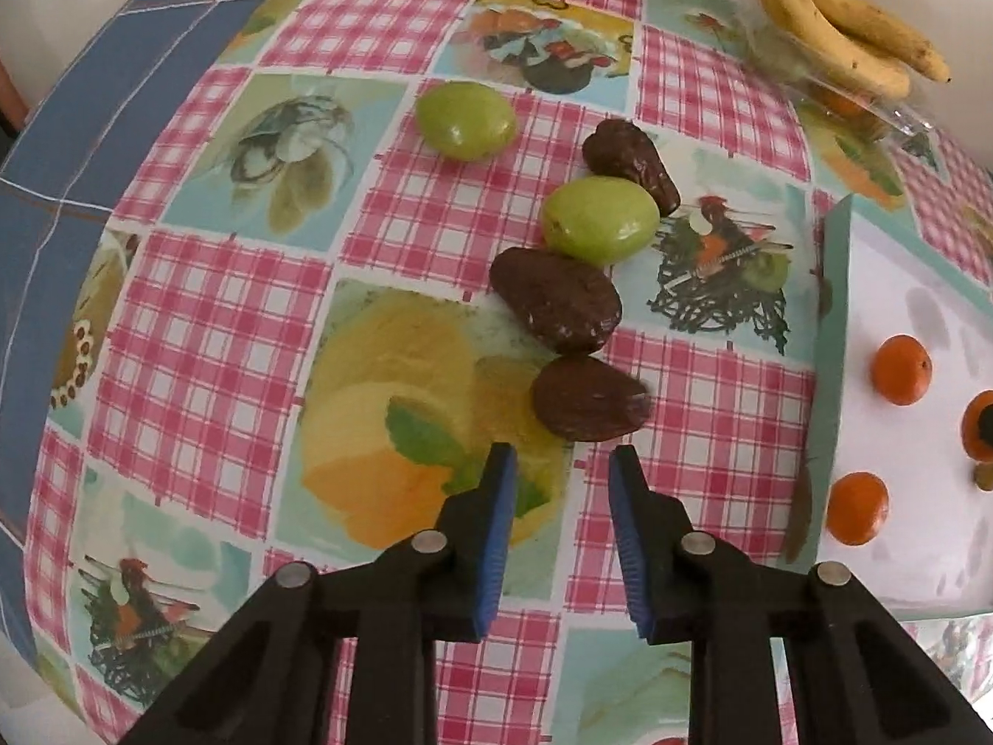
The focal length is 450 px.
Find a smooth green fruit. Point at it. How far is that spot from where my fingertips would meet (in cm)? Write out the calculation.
Where the fingertips would meet: at (556, 454), depth ≈ 13.1 cm
Smooth green fruit: at (596, 218), depth ≈ 17.6 cm
Ahead = object depth − fingertip depth = 17.6 − 13.1 = 4.5 cm
Right of the fingertips ≈ 1.6 cm
Down from the fingertips ≈ -8.2 cm
Straight-line distance = √(ahead² + right² + down²) = √(4.5² + 1.6² + (-8.2)²) = 9.5 cm
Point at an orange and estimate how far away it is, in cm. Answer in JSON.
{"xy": [900, 372], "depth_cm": 19.0}
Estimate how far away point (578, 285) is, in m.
0.17
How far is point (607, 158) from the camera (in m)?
0.20
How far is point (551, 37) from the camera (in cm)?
24.7
